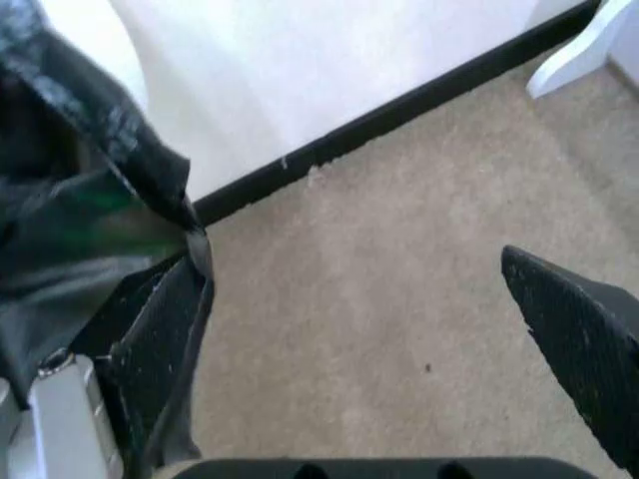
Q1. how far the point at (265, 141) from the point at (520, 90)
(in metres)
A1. Approx. 0.482 m.

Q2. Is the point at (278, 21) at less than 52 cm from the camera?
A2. Yes.

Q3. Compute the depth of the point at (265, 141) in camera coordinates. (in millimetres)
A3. Approx. 533 mm.

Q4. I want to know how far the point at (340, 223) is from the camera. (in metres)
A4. Approx. 0.562 m.

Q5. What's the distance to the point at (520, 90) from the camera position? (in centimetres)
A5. Approx. 60.3 cm.

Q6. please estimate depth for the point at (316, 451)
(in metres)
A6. Approx. 0.436 m.

